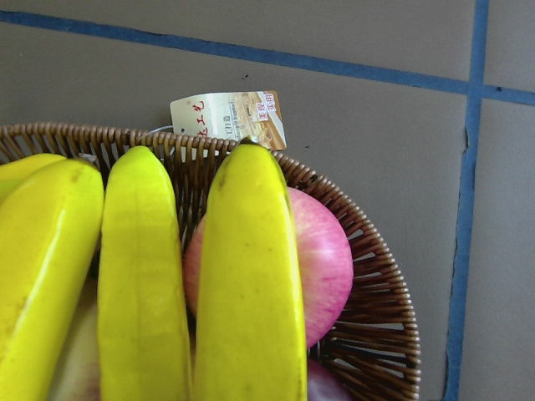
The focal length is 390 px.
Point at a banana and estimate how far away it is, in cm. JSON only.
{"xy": [252, 348], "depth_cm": 12.6}
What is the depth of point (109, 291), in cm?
15.3
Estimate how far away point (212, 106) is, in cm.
25.2
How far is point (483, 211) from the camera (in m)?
0.256
